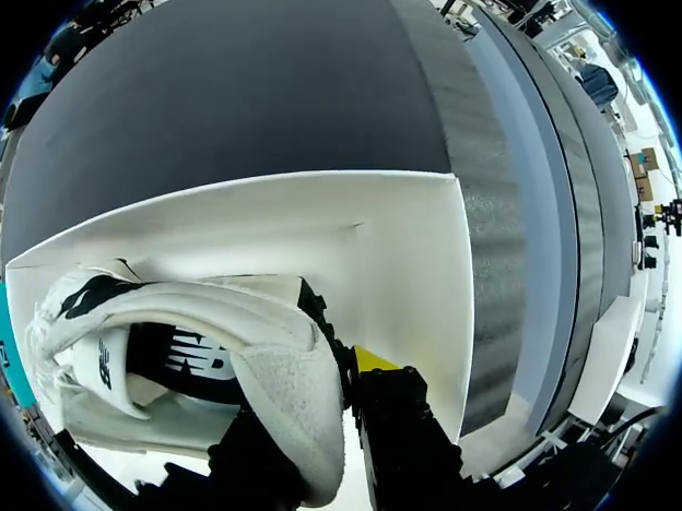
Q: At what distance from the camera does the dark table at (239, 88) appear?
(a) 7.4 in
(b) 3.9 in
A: a
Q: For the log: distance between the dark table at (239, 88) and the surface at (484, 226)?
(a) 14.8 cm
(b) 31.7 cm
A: b
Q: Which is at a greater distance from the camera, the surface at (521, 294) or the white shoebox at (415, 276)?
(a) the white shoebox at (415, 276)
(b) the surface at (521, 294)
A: b
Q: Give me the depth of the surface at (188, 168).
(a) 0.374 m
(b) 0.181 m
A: b
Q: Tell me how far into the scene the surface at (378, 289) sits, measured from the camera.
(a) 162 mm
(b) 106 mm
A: a
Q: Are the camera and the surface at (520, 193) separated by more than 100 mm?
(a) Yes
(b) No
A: a
